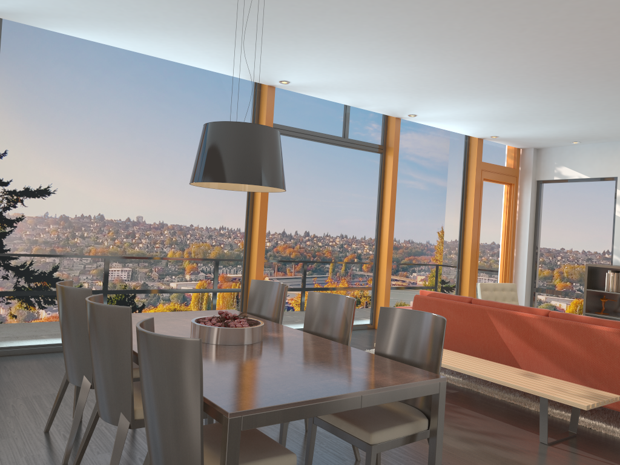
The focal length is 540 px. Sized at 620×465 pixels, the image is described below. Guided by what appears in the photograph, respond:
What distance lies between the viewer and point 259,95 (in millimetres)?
6730

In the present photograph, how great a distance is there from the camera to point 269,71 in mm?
6022

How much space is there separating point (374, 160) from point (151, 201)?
3434mm

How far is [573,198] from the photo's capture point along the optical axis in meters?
9.23

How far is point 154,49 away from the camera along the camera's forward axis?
554cm

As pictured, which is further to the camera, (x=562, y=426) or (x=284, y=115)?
(x=284, y=115)

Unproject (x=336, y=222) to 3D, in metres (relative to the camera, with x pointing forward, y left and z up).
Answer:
(7.57, -0.38, 0.07)

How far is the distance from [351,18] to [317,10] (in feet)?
1.00

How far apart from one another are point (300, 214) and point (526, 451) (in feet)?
14.0

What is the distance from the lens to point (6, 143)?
5.13 meters

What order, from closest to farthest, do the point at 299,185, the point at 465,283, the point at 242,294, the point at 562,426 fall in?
the point at 562,426 < the point at 242,294 < the point at 299,185 < the point at 465,283

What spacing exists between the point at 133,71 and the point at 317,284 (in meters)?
3.56

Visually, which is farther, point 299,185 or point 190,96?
point 299,185

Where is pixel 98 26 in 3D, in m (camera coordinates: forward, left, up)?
(4.96, 1.96, 1.86)

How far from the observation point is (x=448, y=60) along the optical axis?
5.30 meters

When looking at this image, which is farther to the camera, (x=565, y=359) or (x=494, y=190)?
(x=494, y=190)

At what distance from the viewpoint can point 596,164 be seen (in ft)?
29.1

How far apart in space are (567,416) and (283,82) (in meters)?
4.54

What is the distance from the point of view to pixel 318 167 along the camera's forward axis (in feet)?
24.1

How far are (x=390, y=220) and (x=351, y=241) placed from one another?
694 millimetres

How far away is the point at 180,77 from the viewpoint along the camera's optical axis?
615 cm

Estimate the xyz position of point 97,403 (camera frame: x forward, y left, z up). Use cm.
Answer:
(266, 105, -87)

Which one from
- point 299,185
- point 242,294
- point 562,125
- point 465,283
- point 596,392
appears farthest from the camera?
point 465,283
